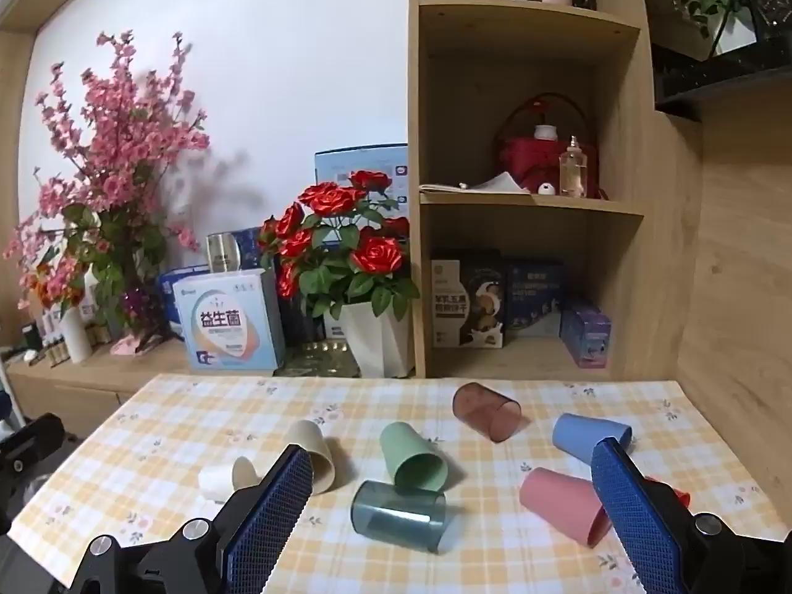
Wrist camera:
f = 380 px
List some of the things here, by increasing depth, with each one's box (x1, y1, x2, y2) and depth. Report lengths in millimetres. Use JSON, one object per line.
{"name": "dark green transparent cup", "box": [351, 481, 447, 554], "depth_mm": 366}
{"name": "red cup", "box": [520, 467, 611, 548], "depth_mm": 374}
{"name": "beige cup", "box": [198, 456, 259, 503], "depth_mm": 402}
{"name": "beige cup", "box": [284, 420, 335, 494], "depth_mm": 487}
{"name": "light green cup", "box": [380, 422, 448, 491], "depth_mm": 499}
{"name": "blue cup", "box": [552, 413, 632, 465], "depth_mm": 509}
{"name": "red cup", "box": [452, 383, 522, 443], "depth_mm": 560}
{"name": "glass perfume bottle", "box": [559, 136, 588, 198], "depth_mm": 659}
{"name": "white flower pot", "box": [340, 302, 413, 378], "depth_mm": 747}
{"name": "light blue box", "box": [174, 269, 286, 373], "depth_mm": 804}
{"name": "purple box", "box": [560, 300, 611, 368], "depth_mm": 811}
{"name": "light blue box", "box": [314, 144, 410, 218], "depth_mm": 850}

